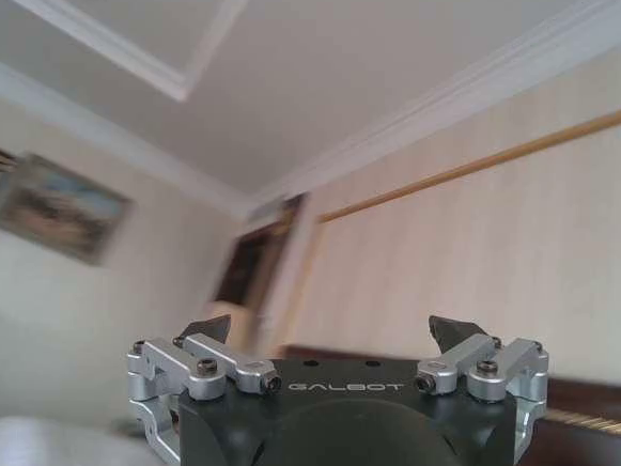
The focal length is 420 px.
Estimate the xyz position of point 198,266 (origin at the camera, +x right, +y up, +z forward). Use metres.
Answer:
(-0.904, -0.271, 3.389)

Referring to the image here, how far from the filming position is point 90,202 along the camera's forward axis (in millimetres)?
2926

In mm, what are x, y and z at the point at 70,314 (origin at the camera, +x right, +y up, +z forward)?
(-1590, -541, 2764)

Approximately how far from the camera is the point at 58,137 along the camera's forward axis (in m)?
2.865

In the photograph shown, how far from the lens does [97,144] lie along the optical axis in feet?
9.873

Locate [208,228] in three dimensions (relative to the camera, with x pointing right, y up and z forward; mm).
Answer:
(-839, 40, 3477)

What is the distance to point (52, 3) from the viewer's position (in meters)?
2.116

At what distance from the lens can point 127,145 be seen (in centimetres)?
312.3

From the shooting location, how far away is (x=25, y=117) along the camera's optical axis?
2742 mm

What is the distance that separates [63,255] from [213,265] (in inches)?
42.07

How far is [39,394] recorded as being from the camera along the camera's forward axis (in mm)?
2609

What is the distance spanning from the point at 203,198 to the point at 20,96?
140.5 cm

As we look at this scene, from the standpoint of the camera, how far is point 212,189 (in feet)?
11.506

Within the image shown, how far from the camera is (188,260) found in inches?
131.98
